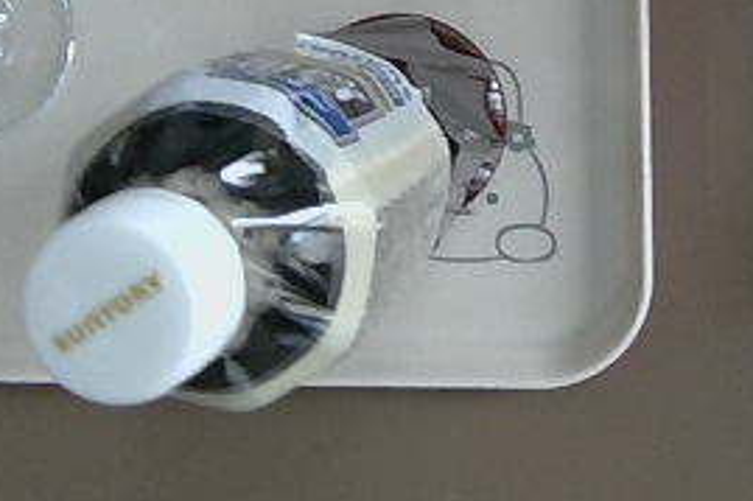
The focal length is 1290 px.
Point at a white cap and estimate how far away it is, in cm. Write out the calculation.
Pixel: (132, 286)
Edge pixels: (43, 363), (224, 227)
Size in the image = sqrt((224 - 43)^2 + (363 - 227)^2) = 226 px
Physical size: about 3.6 cm
Depth = focal length * physical size / size in the image = 1290 * 3.6 / 226 = 20.5 cm
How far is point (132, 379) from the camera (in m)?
0.208
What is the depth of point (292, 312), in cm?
23.6
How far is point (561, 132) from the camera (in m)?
0.386
